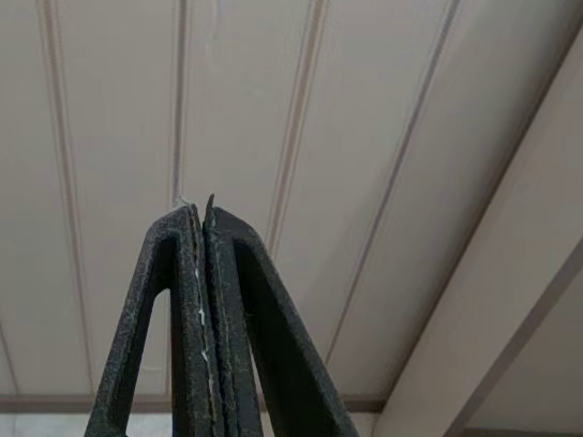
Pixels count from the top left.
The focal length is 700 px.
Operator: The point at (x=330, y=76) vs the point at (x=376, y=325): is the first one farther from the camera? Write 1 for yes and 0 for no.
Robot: 0
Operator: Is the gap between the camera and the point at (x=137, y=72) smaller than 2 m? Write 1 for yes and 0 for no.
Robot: 1
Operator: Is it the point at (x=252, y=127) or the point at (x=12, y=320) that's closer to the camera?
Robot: point at (x=252, y=127)
